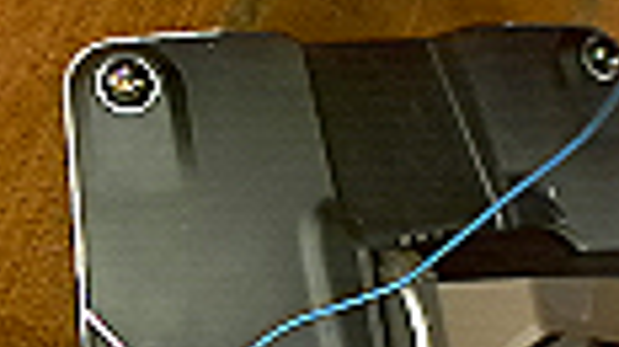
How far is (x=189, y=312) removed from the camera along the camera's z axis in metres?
0.39

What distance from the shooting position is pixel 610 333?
259 mm

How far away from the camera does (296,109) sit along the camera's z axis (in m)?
0.47

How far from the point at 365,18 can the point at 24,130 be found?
22.40 inches

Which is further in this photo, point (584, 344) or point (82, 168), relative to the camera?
point (82, 168)

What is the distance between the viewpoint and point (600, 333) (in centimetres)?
26.3

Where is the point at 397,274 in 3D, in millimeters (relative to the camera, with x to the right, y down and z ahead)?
(72, 83, 393)

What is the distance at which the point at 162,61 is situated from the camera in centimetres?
45.0

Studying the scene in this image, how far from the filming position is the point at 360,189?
48.5 centimetres

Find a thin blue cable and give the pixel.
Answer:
(498, 205)

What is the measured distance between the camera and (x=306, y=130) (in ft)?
1.51

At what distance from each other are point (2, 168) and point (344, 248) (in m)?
0.51

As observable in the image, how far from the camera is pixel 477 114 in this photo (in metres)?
0.54

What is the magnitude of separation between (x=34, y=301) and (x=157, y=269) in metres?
0.34

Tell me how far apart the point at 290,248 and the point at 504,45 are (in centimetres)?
36.2

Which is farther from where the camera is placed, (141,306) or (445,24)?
(445,24)

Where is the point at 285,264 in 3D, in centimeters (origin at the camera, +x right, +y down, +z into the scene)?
(-2.1, 7.9, 41.4)
